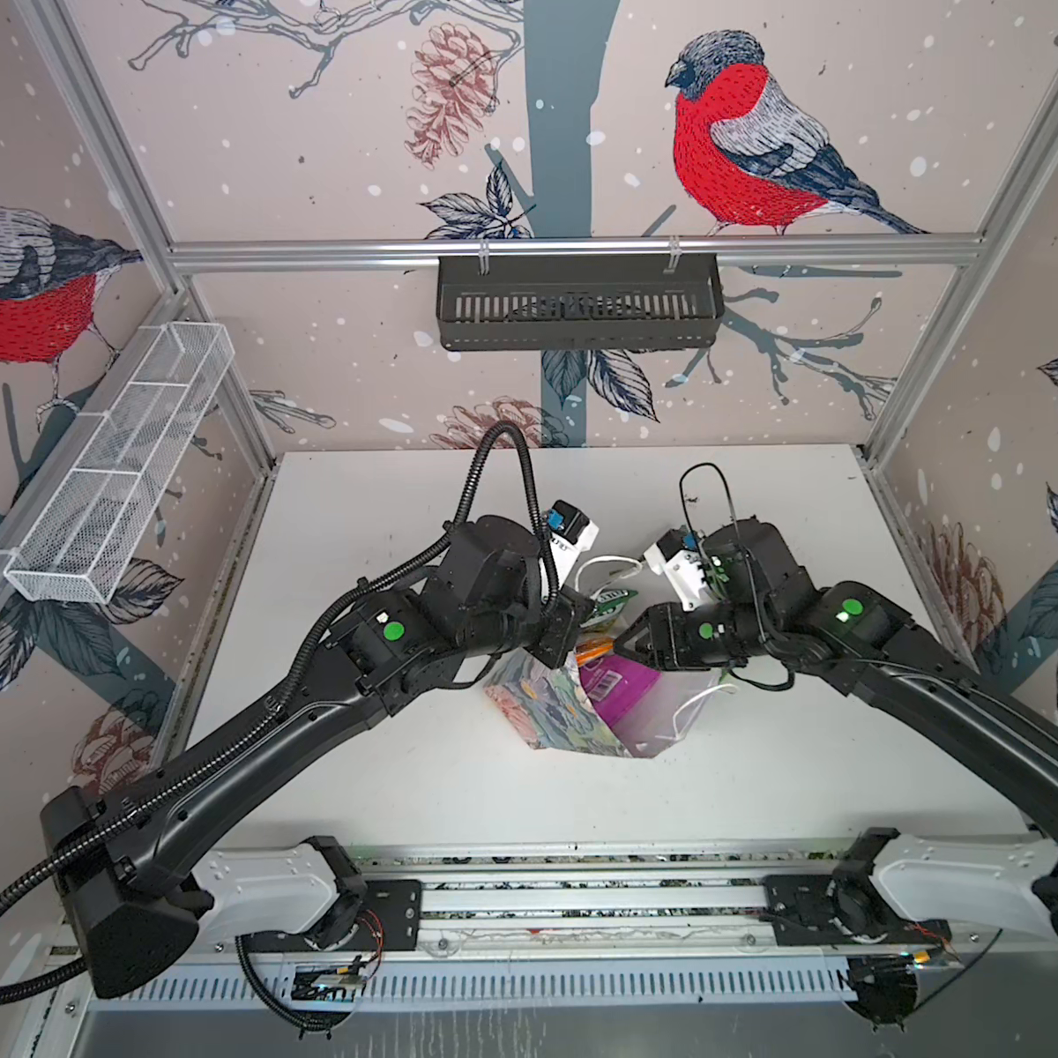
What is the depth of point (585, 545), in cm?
61.2
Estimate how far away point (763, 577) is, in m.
0.558
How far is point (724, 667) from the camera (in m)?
0.678
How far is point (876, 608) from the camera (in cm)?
52.5
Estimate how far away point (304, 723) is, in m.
0.440
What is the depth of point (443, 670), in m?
0.496
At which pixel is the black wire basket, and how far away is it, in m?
(500, 308), 0.952 m
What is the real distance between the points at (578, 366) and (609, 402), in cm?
10.1
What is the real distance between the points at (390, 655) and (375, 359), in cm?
76.4
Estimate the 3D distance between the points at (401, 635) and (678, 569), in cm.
33.2
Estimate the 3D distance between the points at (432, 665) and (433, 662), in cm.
0.2
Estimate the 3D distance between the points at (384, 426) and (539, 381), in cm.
31.4
